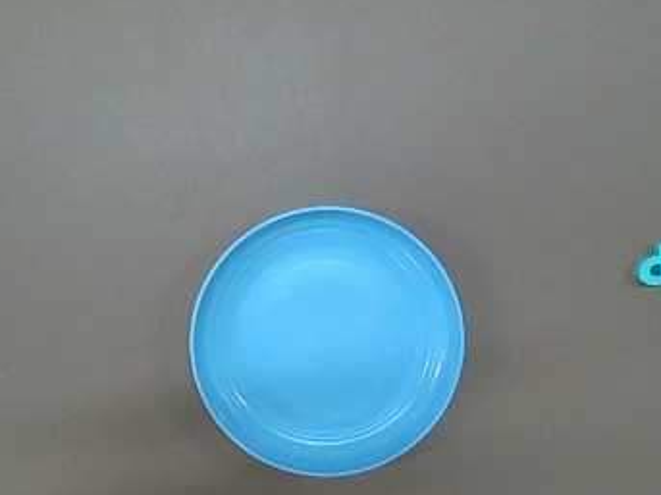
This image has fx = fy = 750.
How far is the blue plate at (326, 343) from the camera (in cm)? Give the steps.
Real size: about 19.7 cm
Edge pixels: (204, 402), (449, 280)
Size in the image = sqrt((449 - 204)^2 + (402 - 280)^2) = 274 px
Distance = focal length * real size / size in the image = 750 * 19.7 / 274 = 53.9 cm
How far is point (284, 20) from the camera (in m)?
0.53
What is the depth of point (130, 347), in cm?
56.0
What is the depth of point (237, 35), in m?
0.53
